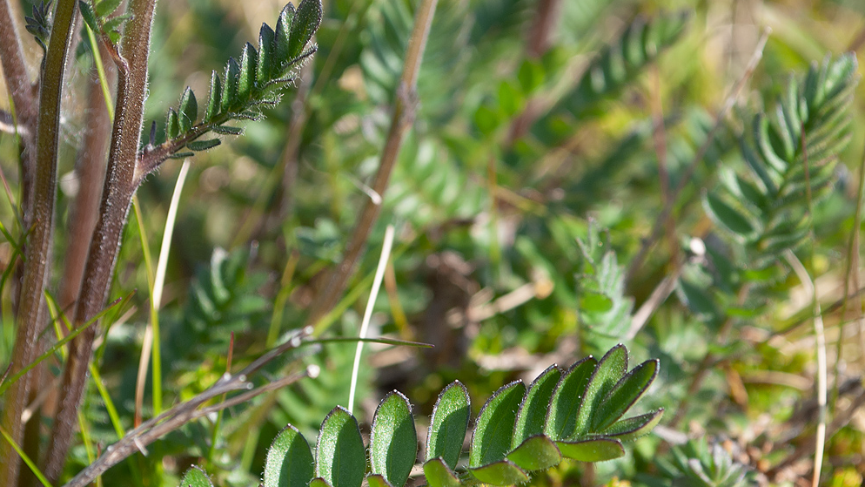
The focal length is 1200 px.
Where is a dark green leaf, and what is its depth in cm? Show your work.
Position in the image: (393, 440)
Edge pixels: (393, 391), (393, 486)
Size in the image = 486 − 391 = 95 px
Real size ≈ 1.6 cm
Depth = focal length × real size / size in the image = 1200 × 1.6 / 95 = 20.2 cm
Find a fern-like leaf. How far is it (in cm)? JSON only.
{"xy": [393, 449], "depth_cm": 20.3}
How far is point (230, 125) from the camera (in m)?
0.20
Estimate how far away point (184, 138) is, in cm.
20.1
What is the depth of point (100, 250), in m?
0.21
